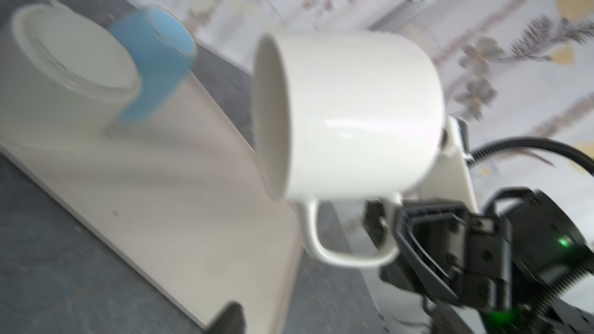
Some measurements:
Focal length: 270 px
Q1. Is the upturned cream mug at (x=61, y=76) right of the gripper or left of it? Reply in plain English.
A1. I'm going with left.

